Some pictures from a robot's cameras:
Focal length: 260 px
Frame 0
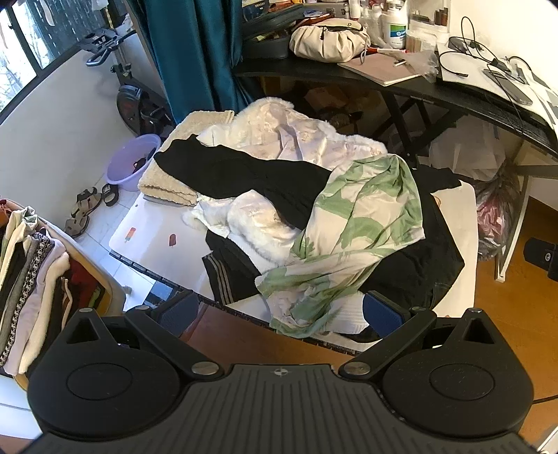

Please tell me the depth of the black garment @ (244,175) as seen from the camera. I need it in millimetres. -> approx. 602 mm
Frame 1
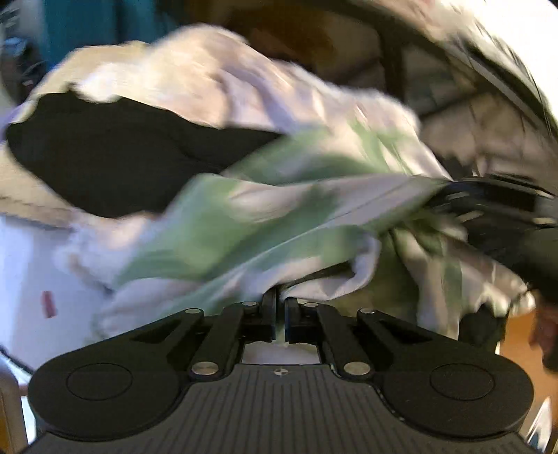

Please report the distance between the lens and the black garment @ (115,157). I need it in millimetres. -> approx. 237 mm
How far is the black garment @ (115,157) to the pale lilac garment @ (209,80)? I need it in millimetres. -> approx. 237 mm
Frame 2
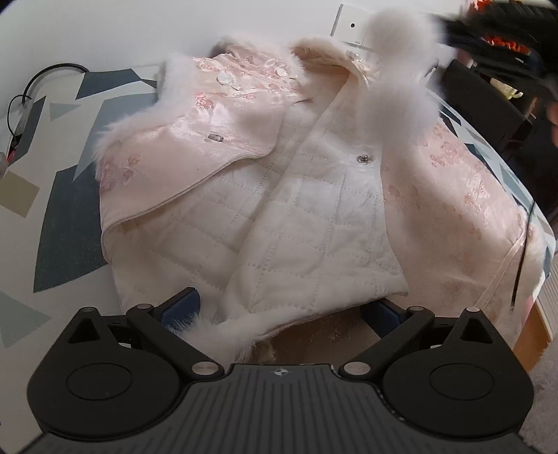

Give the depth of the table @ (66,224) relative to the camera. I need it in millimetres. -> approx. 163 mm
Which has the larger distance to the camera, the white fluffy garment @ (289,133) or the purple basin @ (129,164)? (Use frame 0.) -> the purple basin
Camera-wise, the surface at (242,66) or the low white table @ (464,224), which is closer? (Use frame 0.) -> the low white table @ (464,224)
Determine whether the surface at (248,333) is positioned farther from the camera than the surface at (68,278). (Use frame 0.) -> yes
